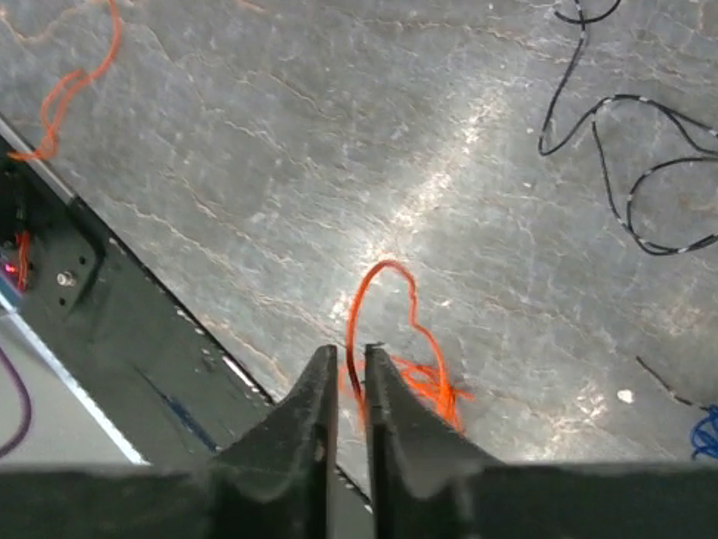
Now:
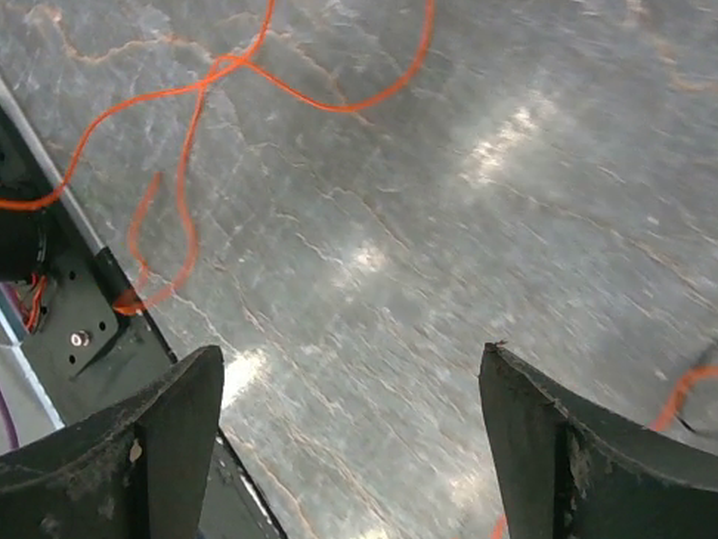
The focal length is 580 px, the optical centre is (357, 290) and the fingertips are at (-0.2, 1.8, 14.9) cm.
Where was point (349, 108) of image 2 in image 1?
[245, 3]
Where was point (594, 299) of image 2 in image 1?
[465, 87]
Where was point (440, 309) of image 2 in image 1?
[350, 141]
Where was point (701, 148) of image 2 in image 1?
out of view
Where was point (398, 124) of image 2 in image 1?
[285, 2]
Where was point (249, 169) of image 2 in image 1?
[178, 83]
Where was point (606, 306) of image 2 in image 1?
[475, 89]
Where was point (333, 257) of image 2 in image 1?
[258, 131]
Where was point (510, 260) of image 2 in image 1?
[393, 80]
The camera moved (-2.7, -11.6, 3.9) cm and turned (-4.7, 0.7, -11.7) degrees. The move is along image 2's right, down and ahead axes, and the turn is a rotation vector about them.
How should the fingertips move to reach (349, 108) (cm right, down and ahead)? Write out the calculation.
In image 1: (245, 3)
Lens distortion: small
With the camera's turn undone = (245, 3) rotated by (4.7, -0.7, 11.7) degrees = (301, -78)
Disparity in y = -78 - 108 = -186 px
Pixels from centre = -78 - 290 = -368 px
Depth = (focal length * move down - pixels from centre * move ahead) / disparity = (580 * (-11.6) - (-368) * 3.9) / (-186) = (-6728 - (-1435.2)) / (-186) = -5292.8 / (-186) = 28.5 cm
Right of the camera = (x - centre x) * depth / focal length = (349 - 357) * 28.5 / 580 = -0.4 cm
Down from the camera = (y - centre y) * depth / focal length = (108 - 290) * 28.5 / 580 = -8.9 cm
From the fingertips = (right, down, depth) - fingertips = (-0.4, -8.9, 28.5) - (-0.2, 1.8, 14.9) = (-0.2, -10.7, 13.6) cm
Between the fingers? no
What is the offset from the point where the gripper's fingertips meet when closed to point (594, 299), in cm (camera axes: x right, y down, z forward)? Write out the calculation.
In image 1: (465, 87)
Lens distortion: small
With the camera's turn undone = (465, 87) rotated by (4.7, -0.7, 11.7) degrees = (506, 59)
Disparity in y = 59 - 299 = -240 px
Pixels from centre = 59 - 290 = -231 px
Depth = (focal length * move down - pixels from centre * move ahead) / disparity = (580 * (-11.6) - (-231) * 3.9) / (-240) = (-6728 - (-900.9)) / (-240) = -5827.1 / (-240) = 24.3 cm
Right of the camera = (x - centre x) * depth / focal length = (594 - 357) * 24.3 / 580 = 9.9 cm
Down from the camera = (y - centre y) * depth / focal length = (299 - 290) * 24.3 / 580 = 0.4 cm
From the fingertips = (right, down, depth) - fingertips = (9.9, 0.4, 24.3) - (-0.2, 1.8, 14.9) = (10.1, -1.4, 9.4) cm
Between the fingers? no
